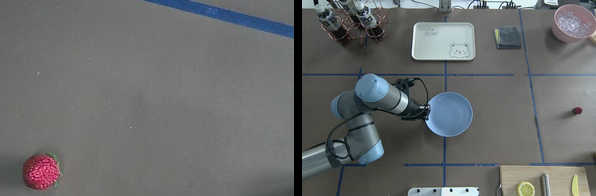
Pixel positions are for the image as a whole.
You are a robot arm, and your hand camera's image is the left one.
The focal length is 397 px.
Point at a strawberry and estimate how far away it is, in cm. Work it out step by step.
Location: (40, 170)
Edge pixels: (22, 172), (60, 172)
Apparent size = 60 - 22 = 38 px
True size ≈ 3.3 cm
Depth = focal length · true size / apparent size = 397 · 3.3 / 38 = 34.5 cm
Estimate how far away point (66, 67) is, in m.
0.371
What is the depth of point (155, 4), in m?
0.358
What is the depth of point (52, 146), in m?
0.370
